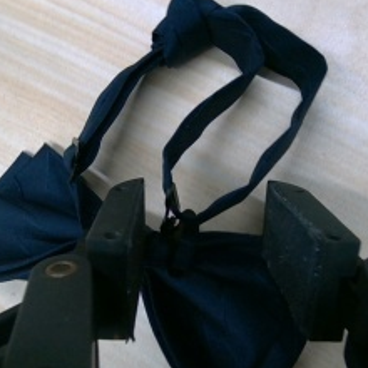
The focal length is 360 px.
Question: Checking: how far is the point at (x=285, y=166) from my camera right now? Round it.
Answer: 5 inches

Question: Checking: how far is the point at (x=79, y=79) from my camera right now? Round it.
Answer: 5 inches

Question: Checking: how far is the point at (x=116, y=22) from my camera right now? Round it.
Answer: 5 inches

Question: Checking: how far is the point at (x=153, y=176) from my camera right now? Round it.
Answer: 5 inches

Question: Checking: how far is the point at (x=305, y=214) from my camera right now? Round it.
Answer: 3 inches

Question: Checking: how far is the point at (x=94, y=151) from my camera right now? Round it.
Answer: 5 inches

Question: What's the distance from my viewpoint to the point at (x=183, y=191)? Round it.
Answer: 5 inches

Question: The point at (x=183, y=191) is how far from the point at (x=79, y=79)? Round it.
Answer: 2 inches

